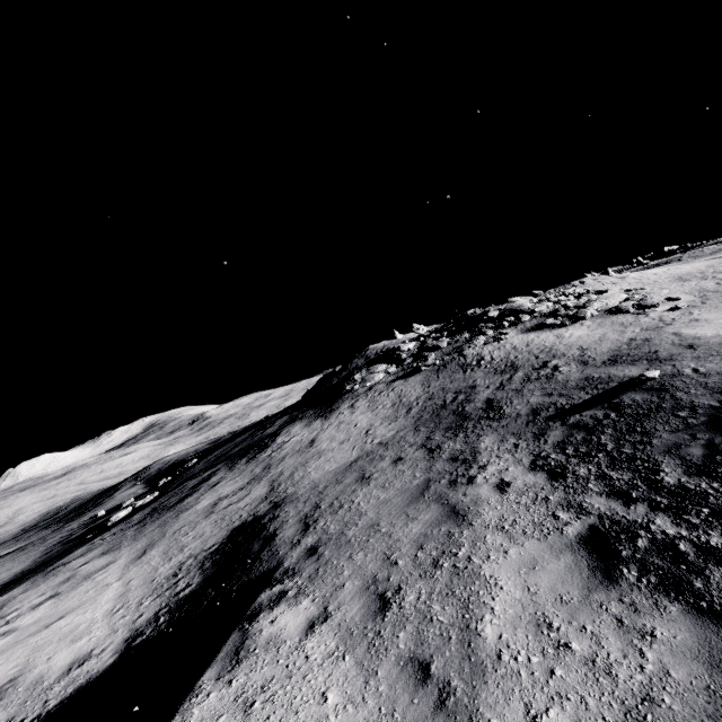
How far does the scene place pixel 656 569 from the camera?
424 centimetres

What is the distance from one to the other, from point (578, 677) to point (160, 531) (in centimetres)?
1268

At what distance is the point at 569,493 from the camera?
6266 millimetres

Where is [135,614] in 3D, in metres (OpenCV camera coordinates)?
(-5.18, 5.83, 8.31)

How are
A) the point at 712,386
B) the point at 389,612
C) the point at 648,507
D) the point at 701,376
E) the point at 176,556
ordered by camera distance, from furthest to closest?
the point at 176,556 → the point at 701,376 → the point at 712,386 → the point at 648,507 → the point at 389,612

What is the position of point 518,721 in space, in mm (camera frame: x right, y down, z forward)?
(1361, 3116, 3121)

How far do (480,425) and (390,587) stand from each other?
657 cm

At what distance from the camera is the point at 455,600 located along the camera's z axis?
471 centimetres

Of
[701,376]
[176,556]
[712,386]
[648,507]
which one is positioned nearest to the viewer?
[648,507]

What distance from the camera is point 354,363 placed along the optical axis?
3159 cm

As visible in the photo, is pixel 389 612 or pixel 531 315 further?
pixel 531 315

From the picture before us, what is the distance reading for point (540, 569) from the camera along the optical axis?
15.6 ft

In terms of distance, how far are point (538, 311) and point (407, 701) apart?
71.8 ft

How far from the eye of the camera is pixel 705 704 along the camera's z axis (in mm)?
2828

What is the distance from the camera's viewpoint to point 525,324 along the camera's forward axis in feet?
67.9

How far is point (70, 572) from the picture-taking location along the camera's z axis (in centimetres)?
1106

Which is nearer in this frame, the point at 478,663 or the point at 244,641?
the point at 478,663

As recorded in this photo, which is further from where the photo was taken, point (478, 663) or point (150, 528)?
point (150, 528)

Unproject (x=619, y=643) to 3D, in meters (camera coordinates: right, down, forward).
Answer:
(2.52, 2.76, 3.52)

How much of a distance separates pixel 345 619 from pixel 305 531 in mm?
3714

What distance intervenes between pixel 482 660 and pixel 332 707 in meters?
1.66

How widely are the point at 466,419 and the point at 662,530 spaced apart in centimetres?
724

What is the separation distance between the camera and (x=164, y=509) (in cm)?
1423
